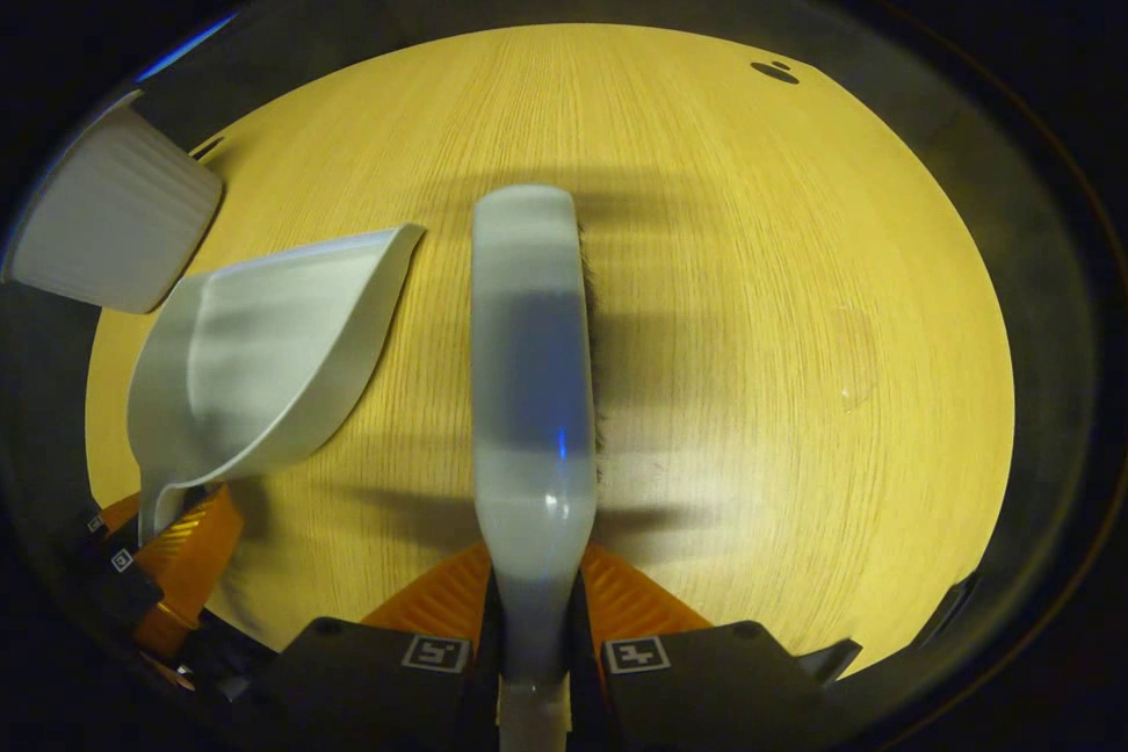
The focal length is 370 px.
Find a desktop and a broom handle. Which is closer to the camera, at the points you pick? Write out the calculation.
Desktop: pixel (774, 309), depth ≈ 13.6 cm
Broom handle: pixel (530, 380), depth ≈ 10.9 cm
Compare the depths: 10.9 < 13.6
Closer: broom handle
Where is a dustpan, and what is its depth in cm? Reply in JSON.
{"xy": [261, 351], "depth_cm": 17.1}
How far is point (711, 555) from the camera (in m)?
0.128
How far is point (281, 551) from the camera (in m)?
0.159
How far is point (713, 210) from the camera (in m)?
0.146
